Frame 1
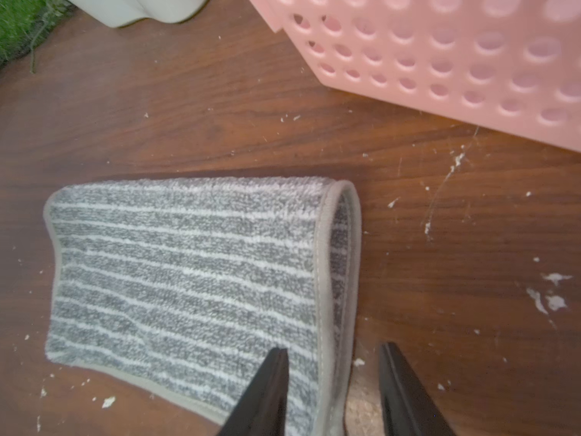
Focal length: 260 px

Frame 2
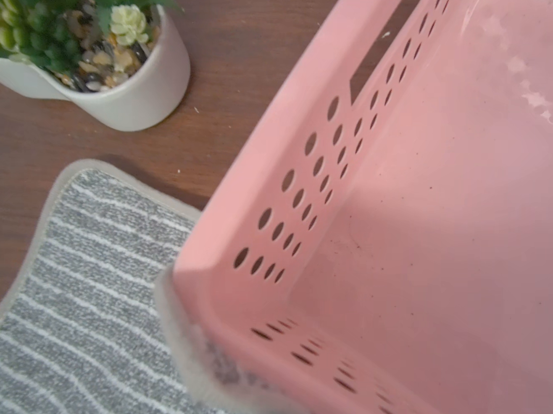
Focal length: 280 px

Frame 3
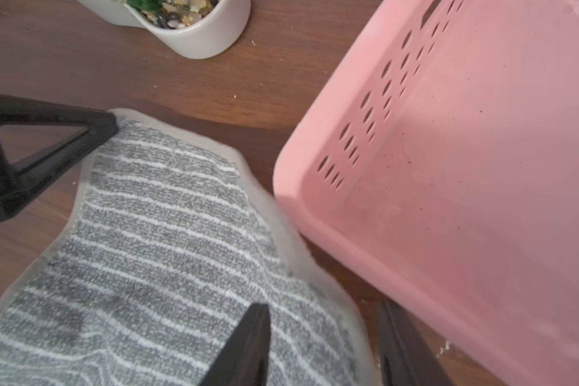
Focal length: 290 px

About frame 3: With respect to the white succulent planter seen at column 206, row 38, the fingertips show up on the right side of the frame.
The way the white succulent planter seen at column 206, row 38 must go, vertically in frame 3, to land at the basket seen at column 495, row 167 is down.
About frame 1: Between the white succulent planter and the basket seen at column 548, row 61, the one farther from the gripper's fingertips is the white succulent planter.
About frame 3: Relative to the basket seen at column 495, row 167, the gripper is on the left.
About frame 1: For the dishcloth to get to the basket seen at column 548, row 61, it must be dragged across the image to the right.
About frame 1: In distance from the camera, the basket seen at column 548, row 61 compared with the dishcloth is closer.
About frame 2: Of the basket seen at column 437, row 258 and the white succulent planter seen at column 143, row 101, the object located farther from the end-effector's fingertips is the white succulent planter.
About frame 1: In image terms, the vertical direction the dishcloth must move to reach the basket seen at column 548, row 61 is up.
